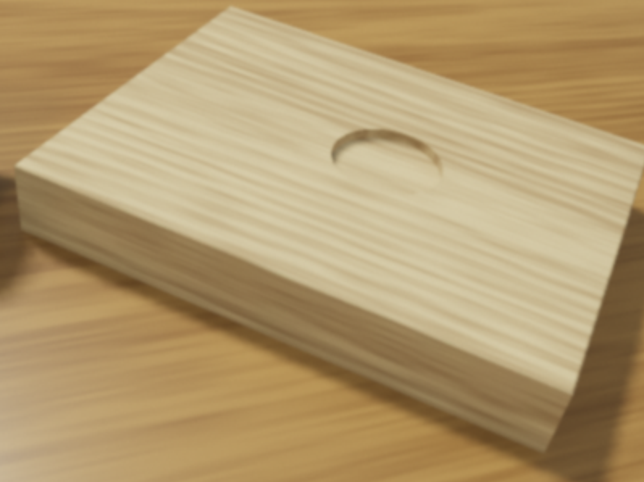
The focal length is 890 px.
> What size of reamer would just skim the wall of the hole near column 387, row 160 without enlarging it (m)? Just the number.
0.039
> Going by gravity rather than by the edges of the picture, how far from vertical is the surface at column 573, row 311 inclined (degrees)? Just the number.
90
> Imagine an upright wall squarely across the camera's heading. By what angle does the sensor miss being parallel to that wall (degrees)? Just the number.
39
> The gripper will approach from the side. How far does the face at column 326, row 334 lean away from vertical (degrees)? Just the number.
0
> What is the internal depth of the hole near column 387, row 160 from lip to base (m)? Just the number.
0.004
